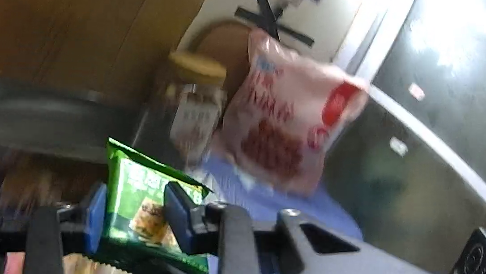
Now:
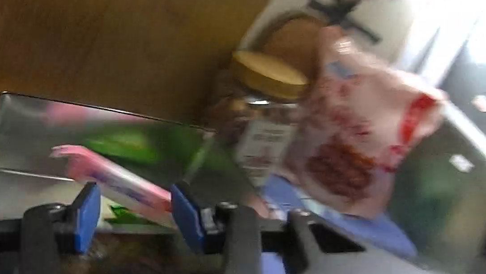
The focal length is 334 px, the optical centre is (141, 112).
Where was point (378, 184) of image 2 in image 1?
[306, 161]
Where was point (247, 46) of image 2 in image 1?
[183, 47]
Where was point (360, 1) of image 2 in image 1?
[285, 8]
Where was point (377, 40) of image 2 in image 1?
[312, 41]
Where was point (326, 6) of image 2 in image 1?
[254, 13]
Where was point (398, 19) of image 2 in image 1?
[332, 22]
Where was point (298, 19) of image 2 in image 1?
[228, 25]
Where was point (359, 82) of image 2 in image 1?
[280, 74]
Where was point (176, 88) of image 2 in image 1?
[125, 81]
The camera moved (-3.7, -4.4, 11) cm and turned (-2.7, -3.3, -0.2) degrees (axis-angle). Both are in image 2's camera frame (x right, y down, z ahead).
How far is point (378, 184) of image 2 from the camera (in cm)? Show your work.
Same point in image 1: (306, 161)
Lens distortion: too large to triangulate
Depth: about 39.6 cm
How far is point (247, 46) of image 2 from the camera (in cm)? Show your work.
Same point in image 1: (183, 47)
Lens distortion: too large to triangulate
Depth: about 40.6 cm
